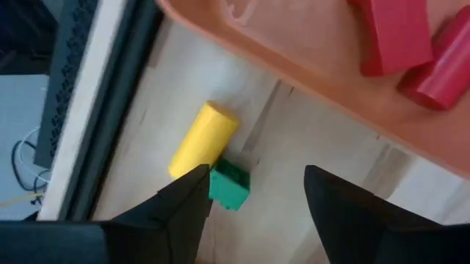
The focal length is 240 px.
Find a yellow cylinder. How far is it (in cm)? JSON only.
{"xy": [216, 124], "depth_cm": 16.6}
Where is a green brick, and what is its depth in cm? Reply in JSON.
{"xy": [229, 189], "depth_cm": 17.5}
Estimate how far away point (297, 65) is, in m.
0.17
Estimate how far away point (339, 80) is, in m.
0.18
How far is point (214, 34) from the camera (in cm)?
10.5
